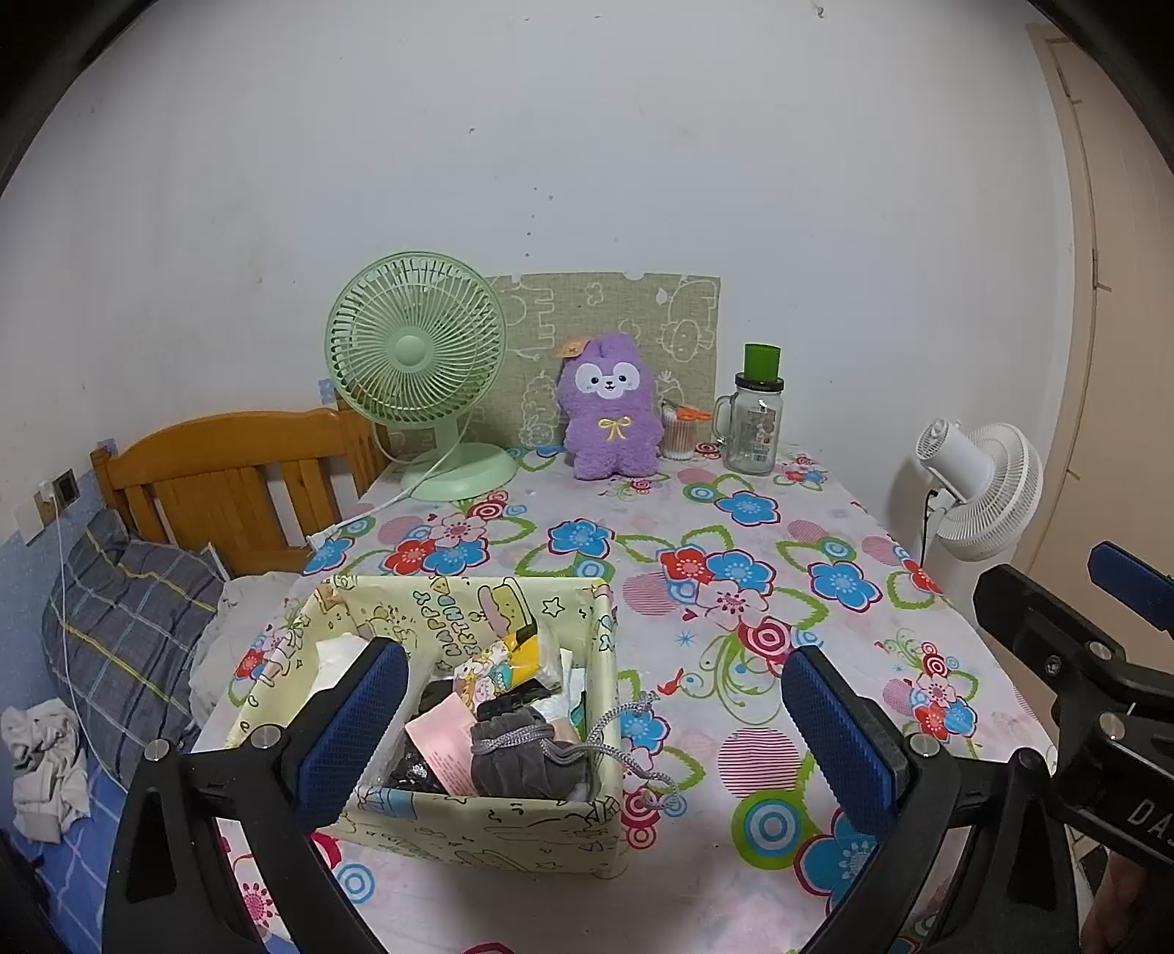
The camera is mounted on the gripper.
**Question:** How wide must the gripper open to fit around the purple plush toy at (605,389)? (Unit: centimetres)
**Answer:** 12.3 centimetres

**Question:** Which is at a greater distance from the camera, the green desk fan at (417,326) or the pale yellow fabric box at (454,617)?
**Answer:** the green desk fan

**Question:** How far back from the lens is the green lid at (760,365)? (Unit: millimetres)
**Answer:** 573 millimetres

